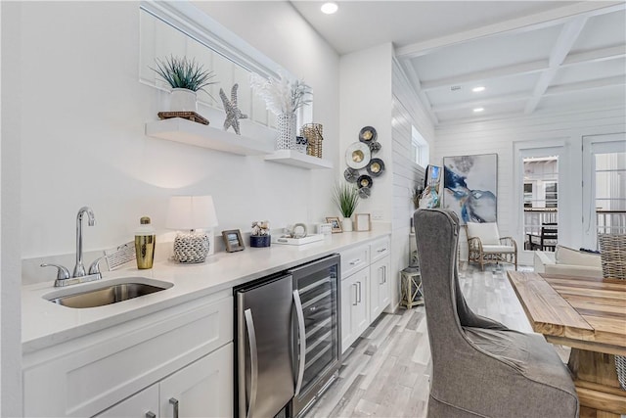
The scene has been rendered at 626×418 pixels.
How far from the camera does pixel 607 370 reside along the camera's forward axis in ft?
3.76

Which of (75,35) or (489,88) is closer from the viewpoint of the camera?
(75,35)

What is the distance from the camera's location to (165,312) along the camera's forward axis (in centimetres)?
101

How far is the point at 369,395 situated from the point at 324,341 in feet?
1.39

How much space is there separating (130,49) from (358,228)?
2610mm

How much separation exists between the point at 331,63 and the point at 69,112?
2911 mm

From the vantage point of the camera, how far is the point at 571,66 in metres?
4.00

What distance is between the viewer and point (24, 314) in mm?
870

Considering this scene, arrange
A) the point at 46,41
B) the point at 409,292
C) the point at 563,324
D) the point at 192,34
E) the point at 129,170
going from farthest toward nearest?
the point at 409,292
the point at 192,34
the point at 129,170
the point at 46,41
the point at 563,324

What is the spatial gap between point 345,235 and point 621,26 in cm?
357

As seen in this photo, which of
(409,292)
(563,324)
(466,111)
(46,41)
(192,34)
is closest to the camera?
(563,324)

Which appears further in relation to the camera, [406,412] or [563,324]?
[406,412]

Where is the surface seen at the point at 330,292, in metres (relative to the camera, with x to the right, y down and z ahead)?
(0.11, 0.55, 2.10)

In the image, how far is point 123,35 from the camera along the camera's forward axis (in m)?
1.56

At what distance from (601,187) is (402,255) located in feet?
14.0

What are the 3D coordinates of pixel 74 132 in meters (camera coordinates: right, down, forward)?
(-1.03, -0.33, 1.36)

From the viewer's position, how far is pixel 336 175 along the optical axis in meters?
3.75

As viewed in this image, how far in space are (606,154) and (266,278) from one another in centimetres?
679

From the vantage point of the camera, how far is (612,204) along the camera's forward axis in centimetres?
546

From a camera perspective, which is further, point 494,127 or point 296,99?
point 494,127

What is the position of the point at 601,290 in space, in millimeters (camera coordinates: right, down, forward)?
(1288, 363, 1415)

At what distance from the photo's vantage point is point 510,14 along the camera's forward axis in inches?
122

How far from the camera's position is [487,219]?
621 cm
